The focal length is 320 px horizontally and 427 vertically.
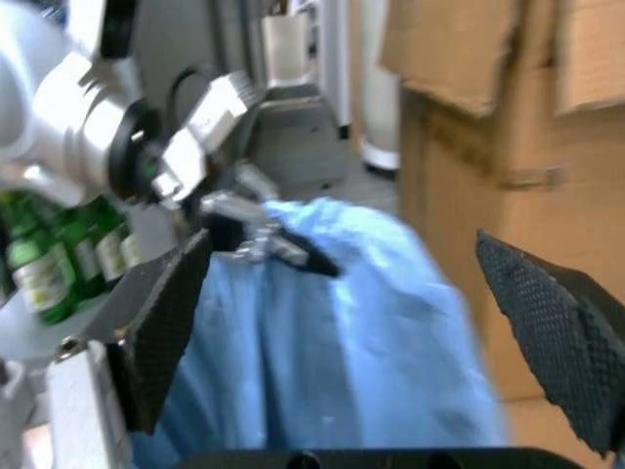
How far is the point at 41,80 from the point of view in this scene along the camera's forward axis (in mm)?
227

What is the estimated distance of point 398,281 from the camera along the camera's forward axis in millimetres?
229

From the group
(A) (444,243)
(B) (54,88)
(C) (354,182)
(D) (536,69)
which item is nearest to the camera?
(B) (54,88)

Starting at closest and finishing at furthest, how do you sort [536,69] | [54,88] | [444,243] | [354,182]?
[54,88] < [536,69] < [444,243] < [354,182]

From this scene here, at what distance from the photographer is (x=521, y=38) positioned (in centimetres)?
36.5

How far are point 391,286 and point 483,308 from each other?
339 mm

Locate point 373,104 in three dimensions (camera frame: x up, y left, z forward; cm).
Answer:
(37.0, -23.4, 116.5)

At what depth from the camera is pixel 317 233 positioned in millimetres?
262

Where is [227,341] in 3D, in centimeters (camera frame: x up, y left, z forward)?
(-6.5, 7.0, 26.6)

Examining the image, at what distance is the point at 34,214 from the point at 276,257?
0.612m

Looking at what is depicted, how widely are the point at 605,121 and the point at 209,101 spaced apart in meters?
0.470

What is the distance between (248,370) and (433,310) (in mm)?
155

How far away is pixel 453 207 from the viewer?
0.559 metres

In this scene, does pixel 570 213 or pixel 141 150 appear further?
pixel 570 213

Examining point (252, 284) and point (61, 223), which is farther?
point (61, 223)

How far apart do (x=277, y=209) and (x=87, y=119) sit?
0.149 meters

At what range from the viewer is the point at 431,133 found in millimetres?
613

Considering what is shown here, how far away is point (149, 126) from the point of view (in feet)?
0.813

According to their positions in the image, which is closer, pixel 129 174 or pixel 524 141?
pixel 129 174

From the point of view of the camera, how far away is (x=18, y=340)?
62.2 centimetres

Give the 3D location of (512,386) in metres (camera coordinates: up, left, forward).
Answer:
(-0.191, -0.347, 0.539)

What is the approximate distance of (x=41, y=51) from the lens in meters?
0.228

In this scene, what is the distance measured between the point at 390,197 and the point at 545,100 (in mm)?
783
